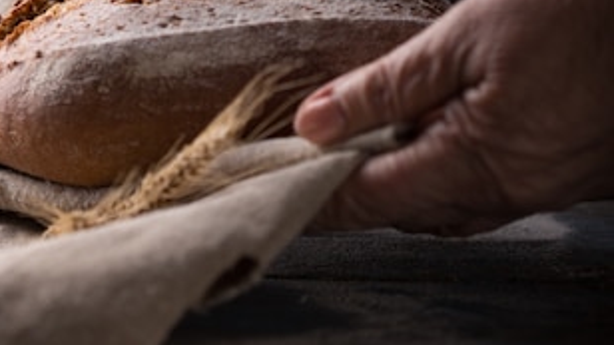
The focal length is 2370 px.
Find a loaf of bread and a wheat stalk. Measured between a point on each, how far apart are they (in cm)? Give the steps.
Loaf of bread: pixel (152, 44), depth ≈ 88.6 cm
Wheat stalk: pixel (198, 154), depth ≈ 83.7 cm
Gap in the image plane ≈ 3.9 cm
Depth gap = 88.6 − 83.7 = 4.9 cm
Straight-line distance = √(gap in the image plane² + depth gap²) = √(3.9² + 4.9²) = 6.3 cm
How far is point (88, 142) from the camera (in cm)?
88.9
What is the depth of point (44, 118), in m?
0.90
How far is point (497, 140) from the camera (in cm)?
80.9
